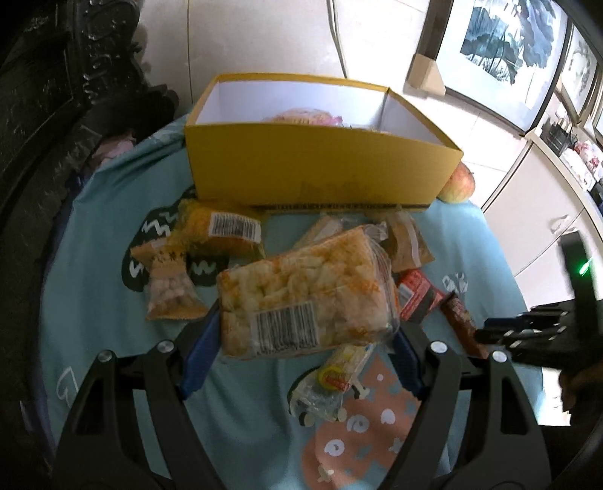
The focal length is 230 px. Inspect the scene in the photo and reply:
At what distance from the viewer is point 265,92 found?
34.3 cm

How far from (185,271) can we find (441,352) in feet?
0.683

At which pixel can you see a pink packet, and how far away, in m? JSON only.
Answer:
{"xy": [301, 115], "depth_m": 0.315}

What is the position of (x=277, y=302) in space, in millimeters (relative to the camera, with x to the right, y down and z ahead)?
(-10, 26, 92)

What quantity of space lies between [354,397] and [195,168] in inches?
10.43

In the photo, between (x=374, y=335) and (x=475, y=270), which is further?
(x=475, y=270)

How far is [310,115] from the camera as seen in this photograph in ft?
1.041

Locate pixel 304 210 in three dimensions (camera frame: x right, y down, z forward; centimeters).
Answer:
(0.4, -3.6, 28.2)

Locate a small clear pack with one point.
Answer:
(331, 380)

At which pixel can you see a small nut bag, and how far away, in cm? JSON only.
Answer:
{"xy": [169, 286], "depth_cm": 18.5}

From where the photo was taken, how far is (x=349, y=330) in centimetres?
7.9

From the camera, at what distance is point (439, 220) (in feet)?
1.045

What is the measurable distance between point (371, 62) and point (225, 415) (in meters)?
0.611

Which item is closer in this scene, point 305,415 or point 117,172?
point 305,415

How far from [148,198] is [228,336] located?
27.4 centimetres

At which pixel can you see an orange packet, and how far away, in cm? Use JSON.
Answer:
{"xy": [222, 230], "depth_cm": 21.2}

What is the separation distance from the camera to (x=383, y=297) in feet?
0.267

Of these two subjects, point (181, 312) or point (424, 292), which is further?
point (424, 292)

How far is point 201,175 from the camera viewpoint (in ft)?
0.699

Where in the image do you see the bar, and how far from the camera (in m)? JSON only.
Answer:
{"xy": [461, 313], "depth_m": 0.213}

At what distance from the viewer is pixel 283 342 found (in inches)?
3.33

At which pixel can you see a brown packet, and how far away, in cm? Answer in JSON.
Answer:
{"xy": [407, 241], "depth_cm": 24.4}

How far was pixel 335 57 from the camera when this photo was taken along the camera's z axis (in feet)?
1.171
